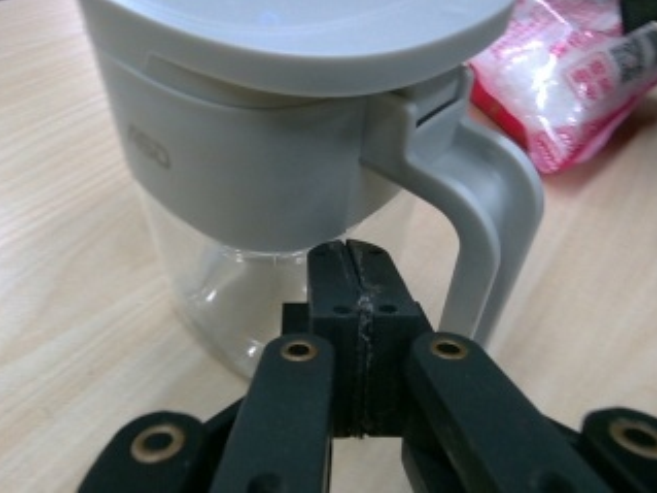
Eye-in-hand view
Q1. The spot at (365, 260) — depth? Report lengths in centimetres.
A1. Roughly 10.0 cm from the viewpoint.

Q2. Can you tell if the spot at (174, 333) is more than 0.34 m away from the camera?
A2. No

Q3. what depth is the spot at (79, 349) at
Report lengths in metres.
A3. Roughly 0.153 m from the viewpoint.

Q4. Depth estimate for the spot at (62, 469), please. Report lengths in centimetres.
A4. Its depth is about 12.5 cm.

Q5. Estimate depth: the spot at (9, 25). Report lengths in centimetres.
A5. 34.5 cm, roughly.

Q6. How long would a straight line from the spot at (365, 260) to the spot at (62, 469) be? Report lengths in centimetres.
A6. Estimated: 10.8 cm.

